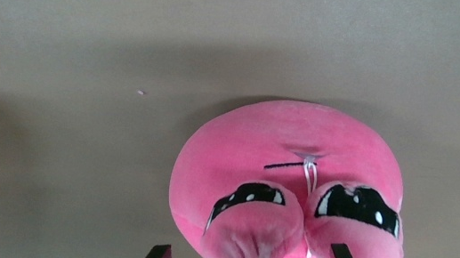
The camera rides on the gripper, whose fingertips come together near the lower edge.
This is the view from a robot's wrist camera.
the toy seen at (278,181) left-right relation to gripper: right
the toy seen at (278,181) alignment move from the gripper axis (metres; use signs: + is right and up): (0.01, 0.02)
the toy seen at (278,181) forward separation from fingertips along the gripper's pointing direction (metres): 0.06
